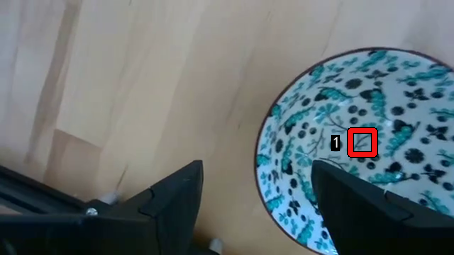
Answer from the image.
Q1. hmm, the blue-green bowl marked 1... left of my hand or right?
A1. right

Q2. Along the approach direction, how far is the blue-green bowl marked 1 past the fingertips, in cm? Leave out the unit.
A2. 7.3

